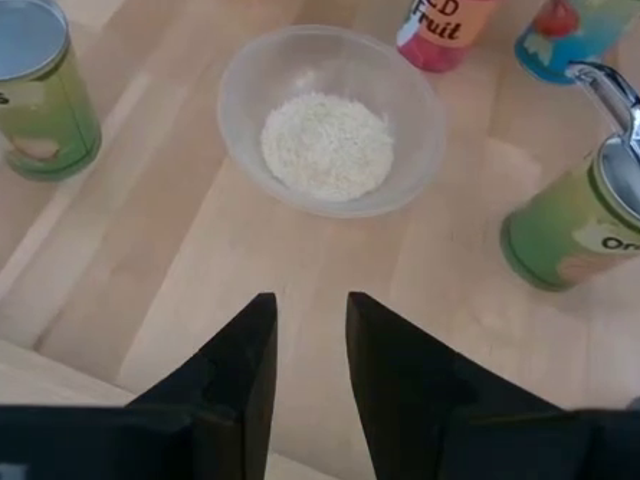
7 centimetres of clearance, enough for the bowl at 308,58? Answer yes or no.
No.
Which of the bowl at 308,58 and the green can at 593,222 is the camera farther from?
The bowl.
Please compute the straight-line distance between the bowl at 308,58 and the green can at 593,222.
21.9 centimetres.
